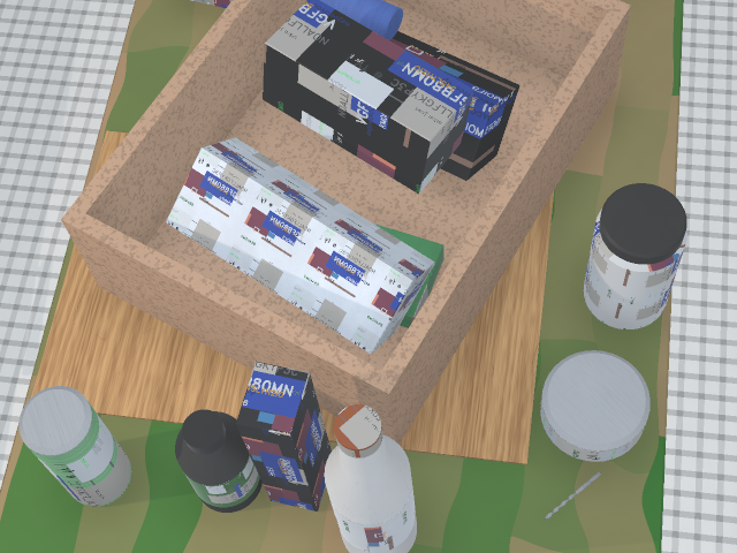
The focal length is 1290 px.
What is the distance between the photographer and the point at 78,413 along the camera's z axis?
0.934 meters

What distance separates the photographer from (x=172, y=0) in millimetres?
1269

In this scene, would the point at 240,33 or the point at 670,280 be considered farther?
the point at 240,33

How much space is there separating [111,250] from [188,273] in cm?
7.1

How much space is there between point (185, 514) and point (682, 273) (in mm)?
1240

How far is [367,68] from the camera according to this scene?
1.032m

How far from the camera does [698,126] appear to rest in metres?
2.194

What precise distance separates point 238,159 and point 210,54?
0.110 m

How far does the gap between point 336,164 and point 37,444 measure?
38.6 cm

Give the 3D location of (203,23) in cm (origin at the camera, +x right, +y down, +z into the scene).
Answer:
(-16.0, -24.5, 125.4)

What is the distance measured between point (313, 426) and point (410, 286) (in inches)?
5.31

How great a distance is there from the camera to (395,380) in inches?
37.06

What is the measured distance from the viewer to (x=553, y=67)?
3.898 ft

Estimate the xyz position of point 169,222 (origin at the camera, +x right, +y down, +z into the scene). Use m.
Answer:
(-0.160, -0.043, 1.042)

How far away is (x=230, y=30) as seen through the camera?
1.100 metres

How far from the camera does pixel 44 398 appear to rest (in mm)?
941

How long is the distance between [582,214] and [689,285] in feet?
3.238

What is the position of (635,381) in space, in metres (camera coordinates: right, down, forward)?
(0.211, 0.084, 1.022)

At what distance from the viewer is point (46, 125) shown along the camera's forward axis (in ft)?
7.487
